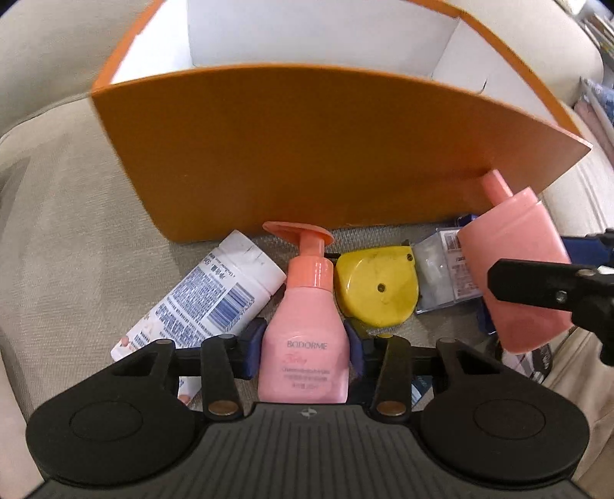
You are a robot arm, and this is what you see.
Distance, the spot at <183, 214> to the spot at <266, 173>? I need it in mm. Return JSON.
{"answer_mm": 53}

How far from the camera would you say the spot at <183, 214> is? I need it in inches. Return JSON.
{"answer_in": 5.5}

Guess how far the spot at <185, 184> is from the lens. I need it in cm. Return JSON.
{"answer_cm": 11.5}

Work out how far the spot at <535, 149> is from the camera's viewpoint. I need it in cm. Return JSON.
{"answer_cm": 11.5}

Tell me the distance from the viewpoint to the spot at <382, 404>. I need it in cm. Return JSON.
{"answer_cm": 6.3}

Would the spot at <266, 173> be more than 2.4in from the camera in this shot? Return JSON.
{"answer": true}

